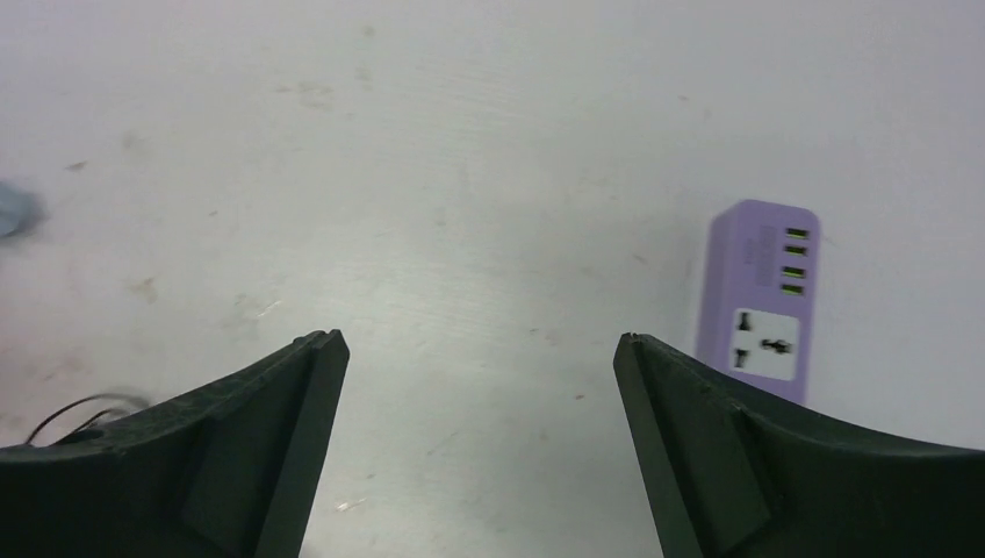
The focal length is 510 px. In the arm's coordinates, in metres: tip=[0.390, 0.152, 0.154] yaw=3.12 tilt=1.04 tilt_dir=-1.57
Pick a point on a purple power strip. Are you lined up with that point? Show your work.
Purple power strip: pixel (761, 267)
Going straight down, the gripper lands at: (492, 353)
Error right in the picture ~ 0.147 m
Error up in the picture ~ 0.044 m
Picture right, in the arm's axes = (cos(yaw), sin(yaw)) = (cos(3.12), sin(3.12)) = (-1.000, 0.022)
Picture up, in the arm's axes = (-sin(yaw), cos(yaw)) = (-0.022, -1.000)
Move = error right * picture right + error up * picture up = 0.147 * (-1.000, 0.022) + 0.044 * (-0.022, -1.000) = (-0.148, -0.041) m
New position = tip + move = (0.390, 0.152) + (-0.148, -0.041) = (0.242, 0.111) m
Distance to move = sqrt((-0.148)**2 + (-0.041)**2) = 0.154 m
Lined up (within 0.02 m)? 0.154 >= 0.02, so no
